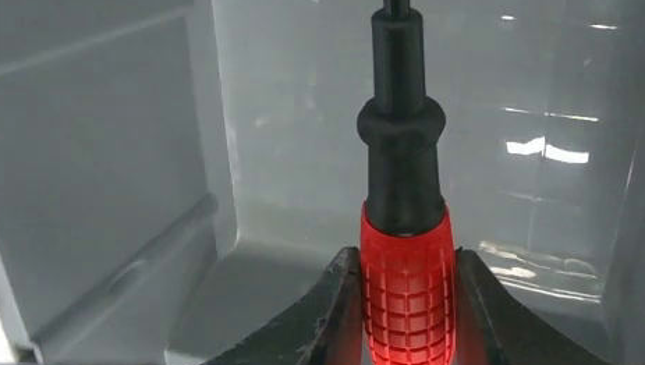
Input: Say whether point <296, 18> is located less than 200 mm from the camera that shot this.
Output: No
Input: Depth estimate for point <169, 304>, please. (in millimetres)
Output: 384 mm.
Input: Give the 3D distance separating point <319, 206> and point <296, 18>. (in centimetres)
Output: Around 12.2 cm.
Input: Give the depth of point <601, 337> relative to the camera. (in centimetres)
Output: Somewhere near 33.6 cm.
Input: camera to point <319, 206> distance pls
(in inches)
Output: The depth is 15.8 in.
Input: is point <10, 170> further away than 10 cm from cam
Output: Yes
